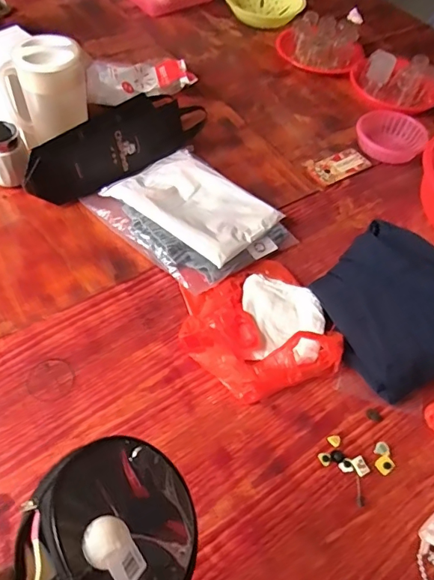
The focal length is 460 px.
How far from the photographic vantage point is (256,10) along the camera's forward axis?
5.180 feet

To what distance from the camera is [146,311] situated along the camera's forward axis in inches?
32.82

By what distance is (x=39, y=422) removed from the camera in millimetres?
697

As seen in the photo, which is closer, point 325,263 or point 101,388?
point 101,388

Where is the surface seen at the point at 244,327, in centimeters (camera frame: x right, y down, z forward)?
(4.7, 6.6, 79.9)

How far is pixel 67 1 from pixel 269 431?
1.495 meters

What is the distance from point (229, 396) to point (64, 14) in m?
1.308

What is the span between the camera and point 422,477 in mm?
722

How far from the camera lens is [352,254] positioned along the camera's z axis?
0.838m

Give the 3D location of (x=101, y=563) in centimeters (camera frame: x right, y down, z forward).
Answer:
(-9.3, 22.0, 36.4)

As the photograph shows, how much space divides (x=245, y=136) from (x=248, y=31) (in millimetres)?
604

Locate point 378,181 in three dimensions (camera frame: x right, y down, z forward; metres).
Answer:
(0.382, -0.255, 1.122)

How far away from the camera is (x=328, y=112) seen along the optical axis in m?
1.312

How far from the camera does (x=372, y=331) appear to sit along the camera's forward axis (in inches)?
31.18

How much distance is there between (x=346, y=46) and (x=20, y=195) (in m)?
1.032

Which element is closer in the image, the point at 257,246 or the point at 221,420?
the point at 221,420

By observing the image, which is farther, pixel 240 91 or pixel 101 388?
pixel 240 91

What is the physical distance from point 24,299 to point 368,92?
1.116 metres

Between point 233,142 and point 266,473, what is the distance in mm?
768

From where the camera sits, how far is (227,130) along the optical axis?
1161 mm

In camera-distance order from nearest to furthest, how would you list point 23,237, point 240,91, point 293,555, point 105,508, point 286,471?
point 105,508
point 293,555
point 286,471
point 23,237
point 240,91

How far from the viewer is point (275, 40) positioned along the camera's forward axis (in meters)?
1.493

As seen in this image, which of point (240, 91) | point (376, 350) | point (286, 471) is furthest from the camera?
point (240, 91)
